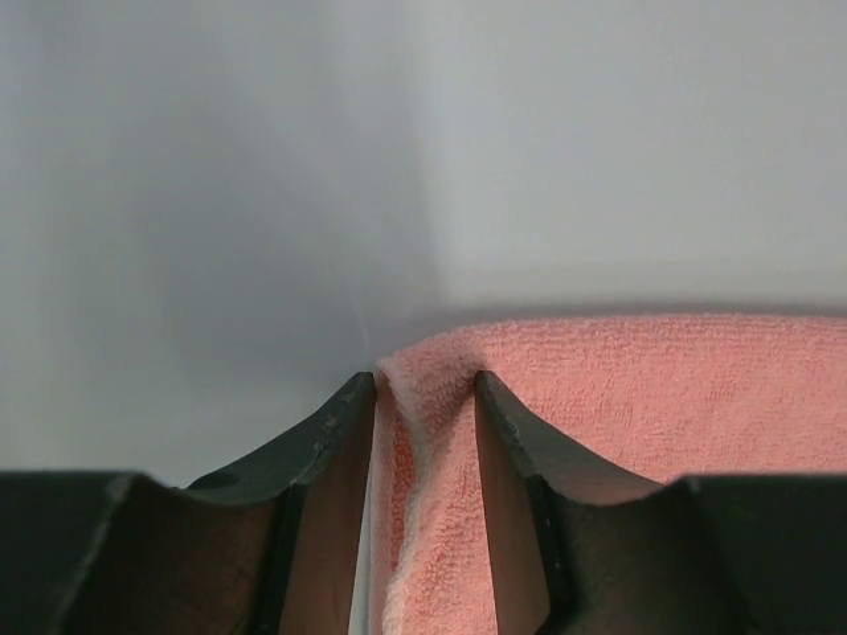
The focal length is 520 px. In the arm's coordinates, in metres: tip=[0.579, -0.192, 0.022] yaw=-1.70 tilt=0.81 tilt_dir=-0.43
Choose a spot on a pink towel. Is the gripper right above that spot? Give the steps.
Pink towel: pixel (668, 396)
Where the gripper would land: (421, 383)
Gap right in the image ≈ 0.084 m
Gap up in the image ≈ -0.010 m
Image right, in the arm's axes = (cos(yaw), sin(yaw)) = (cos(-1.70), sin(-1.70)) = (-0.129, -0.992)
Image up, in the arm's axes = (-sin(yaw), cos(yaw)) = (0.992, -0.129)
Move = gap right × image right + gap up × image up = 0.084 × (-0.129, -0.992) + (-0.010) × (0.992, -0.129) = (-0.021, -0.082) m
Goal = tip + move = (0.579, -0.192) + (-0.021, -0.082) = (0.558, -0.274) m
Distance to move = √((-0.021)² + (-0.082)²) = 0.085 m
Lined up (within 0.02 m)? 0.085 ≥ 0.02, so no
